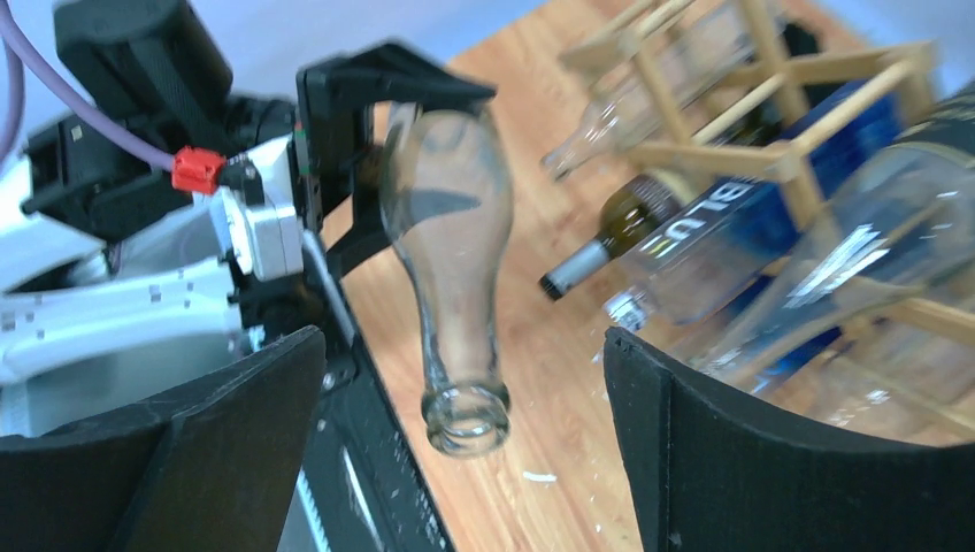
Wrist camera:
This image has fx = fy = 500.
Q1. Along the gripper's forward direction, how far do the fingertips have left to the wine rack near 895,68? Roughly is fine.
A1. 9 inches

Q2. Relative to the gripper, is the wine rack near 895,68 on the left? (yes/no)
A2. No

